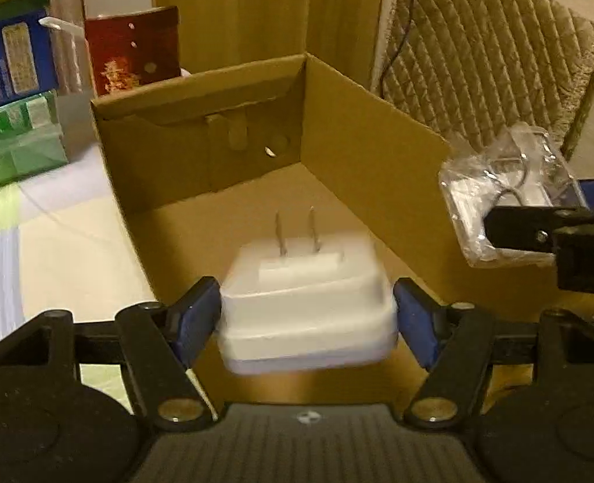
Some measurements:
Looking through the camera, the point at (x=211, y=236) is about 0.393 m away.
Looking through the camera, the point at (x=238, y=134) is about 0.403 m away.
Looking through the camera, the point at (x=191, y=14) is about 0.621 m away.
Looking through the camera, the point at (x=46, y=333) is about 0.085 m away.
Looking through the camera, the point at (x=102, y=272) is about 0.355 m away.
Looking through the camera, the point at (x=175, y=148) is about 0.378 m away.
